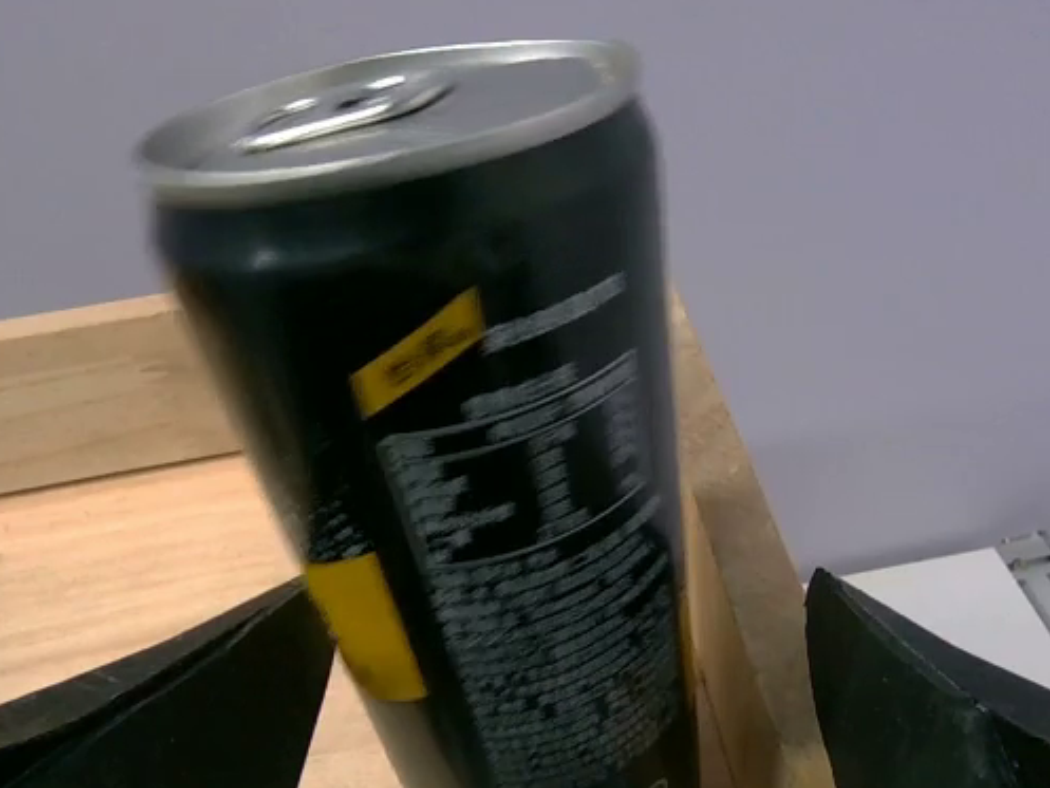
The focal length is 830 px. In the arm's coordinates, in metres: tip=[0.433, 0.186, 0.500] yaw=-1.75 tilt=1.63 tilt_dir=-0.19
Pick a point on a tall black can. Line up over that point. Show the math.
Tall black can: at (413, 241)
Spot straight below the gripper: (598, 751)
Offset right in the picture ≈ -0.005 m
Offset up in the picture ≈ -0.017 m, after correcting for the viewing angle (in raw pixels, the point is above the landing spot)
Picture right, in the arm's axes = (cos(yaw), sin(yaw)) = (cos(-1.75), sin(-1.75)) = (-0.178, -0.984)
Picture up, in the arm's axes = (-sin(yaw), cos(yaw)) = (0.984, -0.178)
Move = offset right × picture right + offset up × picture up = -0.005 × (-0.178, -0.984) + (-0.017) × (0.984, -0.178) = (-0.016, 0.008) m
New position = tip + move = (0.433, 0.186) + (-0.016, 0.008) = (0.417, 0.194) m
Distance to move = √((-0.016)² + 0.008²) = 0.018 m
Lined up already (within 0.02 m)? 0.018 < 0.02, so yes
